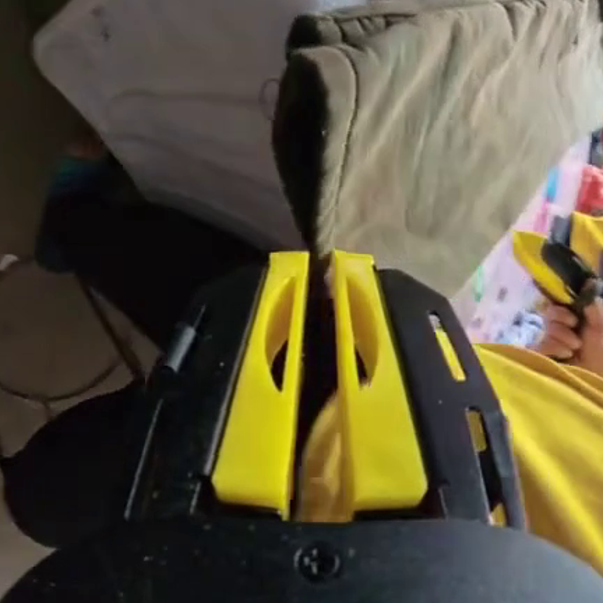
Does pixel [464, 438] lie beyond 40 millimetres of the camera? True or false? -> true
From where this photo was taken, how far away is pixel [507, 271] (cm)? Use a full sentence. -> From where the picture was taken, pixel [507, 271] is about 71.3 centimetres away.
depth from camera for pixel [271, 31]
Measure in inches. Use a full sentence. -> The distance between the lens and pixel [271, 31] is 7.4 inches.
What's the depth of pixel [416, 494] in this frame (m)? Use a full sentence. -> Along the camera's viewing axis, pixel [416, 494] is 0.064 metres out.
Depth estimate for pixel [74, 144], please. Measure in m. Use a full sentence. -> Relative to the camera, pixel [74, 144] sits at a depth of 0.650 metres.
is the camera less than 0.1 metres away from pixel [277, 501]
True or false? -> true
